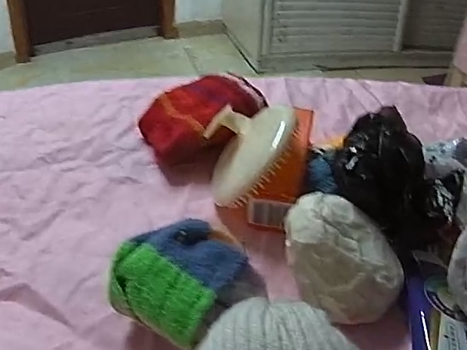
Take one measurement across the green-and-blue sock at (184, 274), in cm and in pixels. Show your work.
Physical size: about 4.7 cm
Edge pixels: (131, 318), (229, 239)
Size in the image = sqrt((229 - 131)^2 + (318 - 239)^2) = 126 px
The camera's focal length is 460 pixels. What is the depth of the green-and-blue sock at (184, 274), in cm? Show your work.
Depth = focal length * physical size / size in the image = 460 * 4.7 / 126 = 17.2 cm
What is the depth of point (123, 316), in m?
0.188
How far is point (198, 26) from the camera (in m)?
2.381
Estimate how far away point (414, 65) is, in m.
2.230
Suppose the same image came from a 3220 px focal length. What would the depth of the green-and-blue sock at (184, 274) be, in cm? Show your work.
Depth = focal length * physical size / size in the image = 3220 * 4.7 / 126 = 120.1 cm
